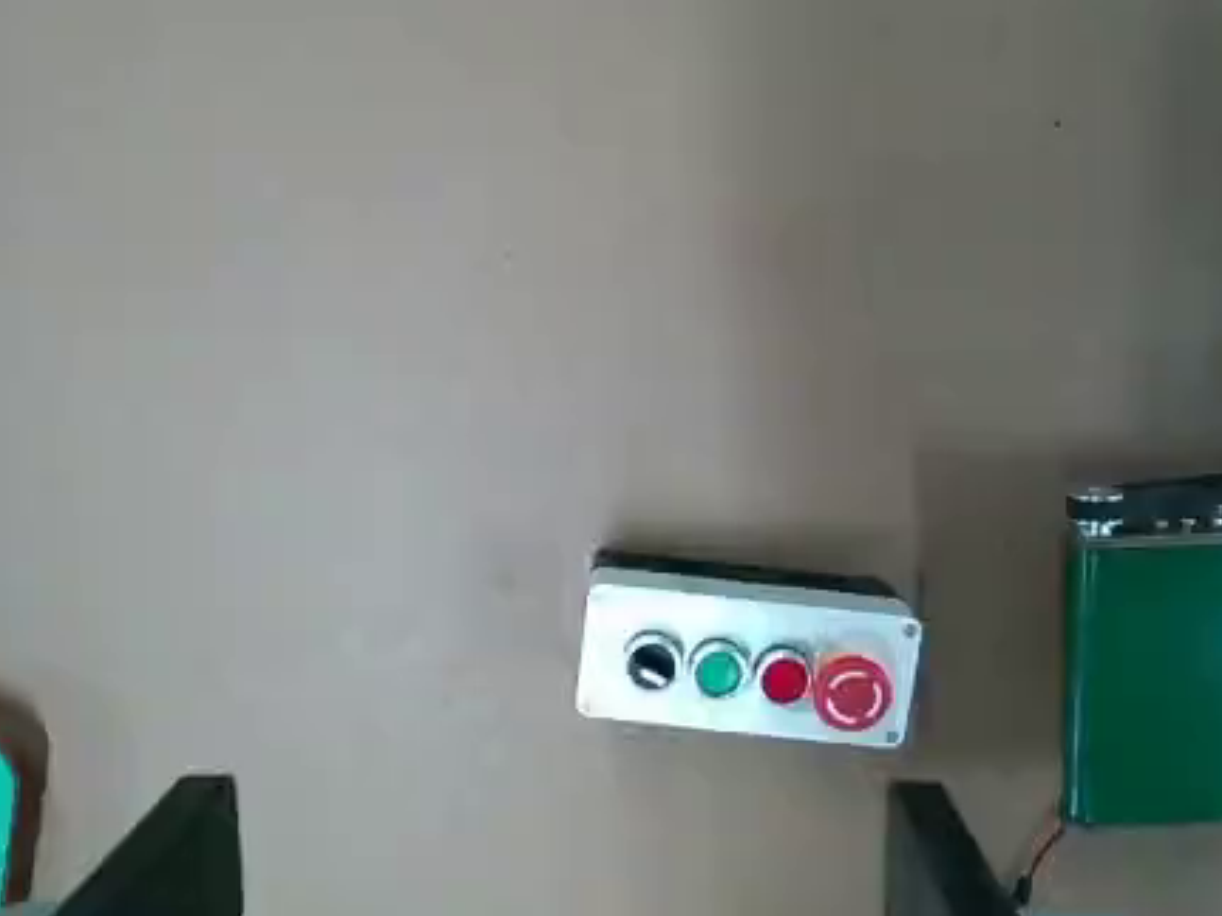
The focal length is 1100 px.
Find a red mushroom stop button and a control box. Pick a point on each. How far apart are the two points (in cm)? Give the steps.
Red mushroom stop button: pixel (854, 693), depth ≈ 54.1 cm
Control box: pixel (696, 645), depth ≈ 55.5 cm
Difference in the image plane ≈ 8.0 cm
Depth difference = 55.5 − 54.1 = 1.4 cm
Distance = √(difference in the image plane² + depth difference²) = √(8.0² + 1.4²) = 8.1 cm
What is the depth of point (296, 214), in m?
0.59
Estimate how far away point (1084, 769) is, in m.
0.57
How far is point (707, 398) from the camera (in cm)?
60.4
